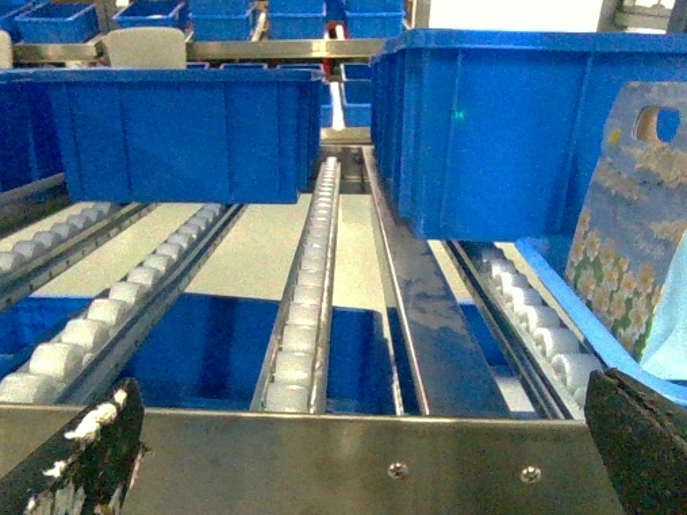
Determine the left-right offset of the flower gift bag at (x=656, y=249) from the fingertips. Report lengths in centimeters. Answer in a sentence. The off-center distance of the flower gift bag at (x=656, y=249) from the gripper centerline is 16.5 cm right.
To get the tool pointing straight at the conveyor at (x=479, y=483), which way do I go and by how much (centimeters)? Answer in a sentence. To line the gripper up with the conveyor at (x=479, y=483), it should move 5.8 cm right and 12.4 cm down.
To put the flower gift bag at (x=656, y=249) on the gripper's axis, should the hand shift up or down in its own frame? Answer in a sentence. In the gripper's frame, the vertical direction toward the flower gift bag at (x=656, y=249) is down.
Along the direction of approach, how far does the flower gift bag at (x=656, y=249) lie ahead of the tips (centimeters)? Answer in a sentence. The fingertips would draw even with the flower gift bag at (x=656, y=249) after a forward move of 17.2 cm.
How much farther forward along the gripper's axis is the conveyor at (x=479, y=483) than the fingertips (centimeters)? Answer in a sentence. Along the gripper's pointing direction, the conveyor at (x=479, y=483) lies ahead of the fingertips by 7.7 cm.
